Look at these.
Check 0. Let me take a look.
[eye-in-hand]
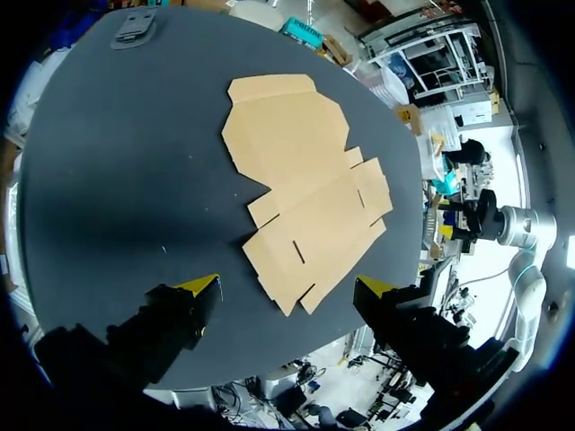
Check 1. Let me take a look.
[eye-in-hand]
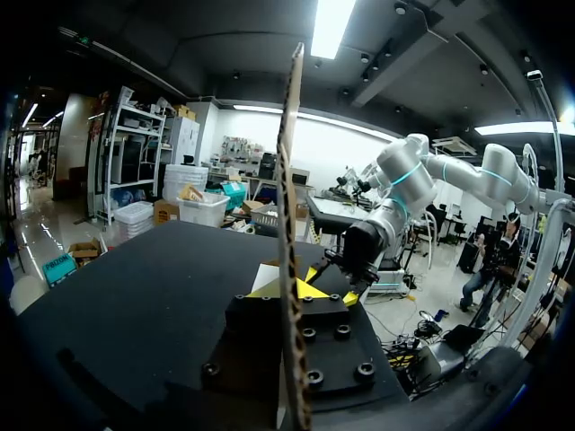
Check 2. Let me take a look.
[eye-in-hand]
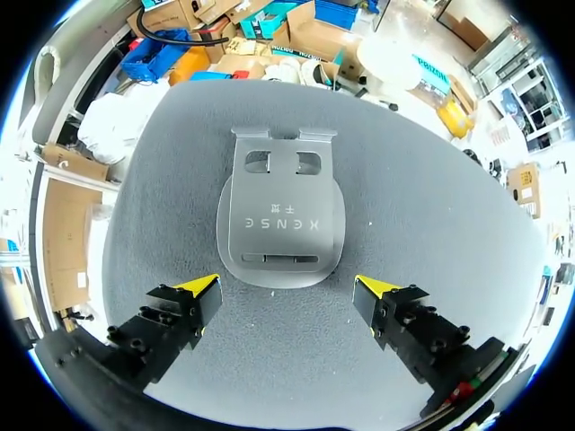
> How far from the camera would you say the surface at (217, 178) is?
4.8 inches
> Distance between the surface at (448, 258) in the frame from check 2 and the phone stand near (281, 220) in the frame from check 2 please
6.1 inches
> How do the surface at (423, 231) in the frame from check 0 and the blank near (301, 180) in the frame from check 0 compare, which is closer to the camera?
The blank near (301, 180) in the frame from check 0
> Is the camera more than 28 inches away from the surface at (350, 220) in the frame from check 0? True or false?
False
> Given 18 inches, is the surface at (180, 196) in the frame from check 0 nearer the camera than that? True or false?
True
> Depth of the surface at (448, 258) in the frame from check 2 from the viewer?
4.8 inches
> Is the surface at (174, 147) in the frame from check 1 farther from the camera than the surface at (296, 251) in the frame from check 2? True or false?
True
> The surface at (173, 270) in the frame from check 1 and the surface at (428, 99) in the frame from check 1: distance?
192.2 inches
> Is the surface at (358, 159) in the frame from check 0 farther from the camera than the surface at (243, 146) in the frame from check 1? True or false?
False
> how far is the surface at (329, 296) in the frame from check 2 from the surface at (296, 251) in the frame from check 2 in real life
1.8 inches
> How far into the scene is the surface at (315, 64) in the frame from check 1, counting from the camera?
109.2 inches
